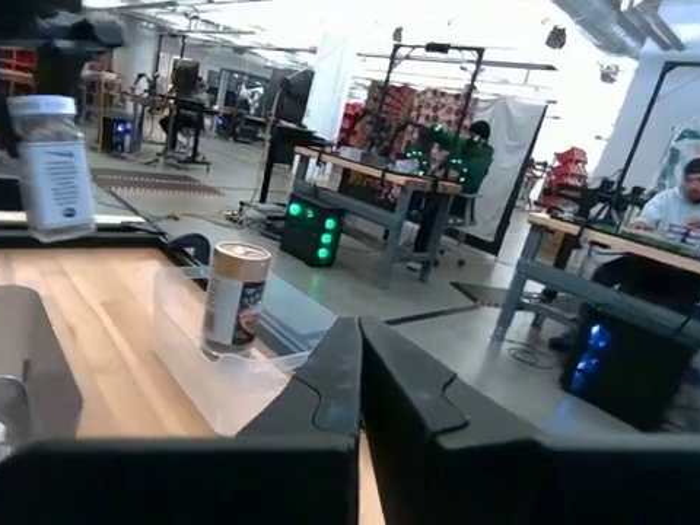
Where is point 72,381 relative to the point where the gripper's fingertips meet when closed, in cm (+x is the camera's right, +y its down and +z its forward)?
(-17.6, 5.7, 17.3)

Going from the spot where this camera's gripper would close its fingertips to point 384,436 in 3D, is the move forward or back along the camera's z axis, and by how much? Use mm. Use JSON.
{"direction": "back", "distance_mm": 27}

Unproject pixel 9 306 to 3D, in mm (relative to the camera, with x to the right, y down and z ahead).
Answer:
(-284, 37, 368)

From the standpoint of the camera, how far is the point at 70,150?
0.353 m

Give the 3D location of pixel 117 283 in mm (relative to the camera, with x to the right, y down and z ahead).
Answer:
(-318, 29, 618)

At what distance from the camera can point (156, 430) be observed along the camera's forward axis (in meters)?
0.373

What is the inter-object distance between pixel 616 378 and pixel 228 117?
14.995 feet

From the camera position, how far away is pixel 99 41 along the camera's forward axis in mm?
369

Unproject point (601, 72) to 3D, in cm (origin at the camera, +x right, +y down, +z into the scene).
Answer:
(240.6, -183.5, 477.5)

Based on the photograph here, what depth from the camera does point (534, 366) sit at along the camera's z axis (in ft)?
9.429

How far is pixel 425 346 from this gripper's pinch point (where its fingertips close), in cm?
274.1

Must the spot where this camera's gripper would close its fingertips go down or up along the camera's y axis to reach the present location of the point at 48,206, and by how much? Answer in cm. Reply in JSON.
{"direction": "up", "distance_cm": 6.2}

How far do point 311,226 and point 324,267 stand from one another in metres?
0.339

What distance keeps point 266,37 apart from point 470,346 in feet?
13.313

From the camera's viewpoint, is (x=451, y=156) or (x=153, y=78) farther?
(x=153, y=78)

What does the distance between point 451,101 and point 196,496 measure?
4141 millimetres

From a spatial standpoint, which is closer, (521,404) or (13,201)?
(13,201)

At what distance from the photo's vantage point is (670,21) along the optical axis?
4421mm

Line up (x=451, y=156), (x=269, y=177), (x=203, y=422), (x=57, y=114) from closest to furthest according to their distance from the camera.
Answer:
(x=57, y=114)
(x=203, y=422)
(x=451, y=156)
(x=269, y=177)

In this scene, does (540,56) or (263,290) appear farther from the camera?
(540,56)

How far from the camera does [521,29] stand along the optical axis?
5.002m

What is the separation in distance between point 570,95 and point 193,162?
4.121 meters

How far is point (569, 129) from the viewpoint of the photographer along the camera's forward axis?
5061 mm

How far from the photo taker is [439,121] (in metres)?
3.942

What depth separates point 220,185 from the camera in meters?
5.463

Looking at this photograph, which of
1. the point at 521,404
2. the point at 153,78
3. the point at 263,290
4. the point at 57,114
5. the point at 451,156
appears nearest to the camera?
the point at 57,114

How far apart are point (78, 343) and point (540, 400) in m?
2.452
